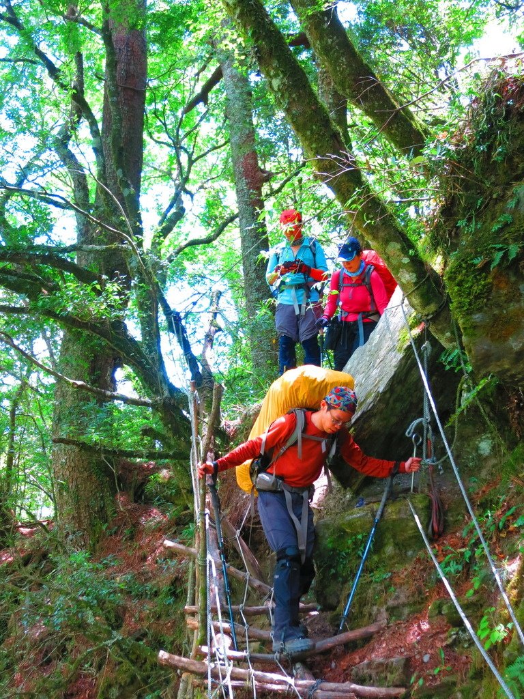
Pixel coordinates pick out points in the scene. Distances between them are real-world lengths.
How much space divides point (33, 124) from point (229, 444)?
5.98 metres

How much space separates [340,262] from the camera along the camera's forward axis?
711cm

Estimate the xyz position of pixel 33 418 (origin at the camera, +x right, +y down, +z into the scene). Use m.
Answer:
(-3.35, 1.02, 8.96)

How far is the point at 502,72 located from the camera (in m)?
4.23

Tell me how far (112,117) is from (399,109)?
6021 millimetres

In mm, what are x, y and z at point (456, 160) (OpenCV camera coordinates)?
(1467, -1421, 4594)

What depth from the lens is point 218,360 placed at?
31.4ft

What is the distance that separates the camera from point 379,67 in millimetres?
9891

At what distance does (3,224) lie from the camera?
28.0ft

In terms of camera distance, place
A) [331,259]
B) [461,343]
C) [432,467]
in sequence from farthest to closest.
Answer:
[331,259] > [432,467] > [461,343]

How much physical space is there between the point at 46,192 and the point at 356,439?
234 inches

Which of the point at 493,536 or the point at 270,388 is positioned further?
the point at 270,388

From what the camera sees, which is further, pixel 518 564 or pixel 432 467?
pixel 432 467

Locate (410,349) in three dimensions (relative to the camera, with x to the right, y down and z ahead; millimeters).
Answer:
(1375, 3, 5648)

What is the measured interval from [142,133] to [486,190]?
29.5ft

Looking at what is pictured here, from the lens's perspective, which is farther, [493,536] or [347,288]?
[347,288]

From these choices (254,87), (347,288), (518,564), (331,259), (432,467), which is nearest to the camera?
(518,564)

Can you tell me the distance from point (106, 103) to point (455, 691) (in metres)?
11.0

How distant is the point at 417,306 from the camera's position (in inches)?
196

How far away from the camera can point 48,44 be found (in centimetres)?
1077

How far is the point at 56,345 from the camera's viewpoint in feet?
34.9

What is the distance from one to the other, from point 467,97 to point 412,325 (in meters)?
2.06

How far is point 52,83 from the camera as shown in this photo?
10641 millimetres
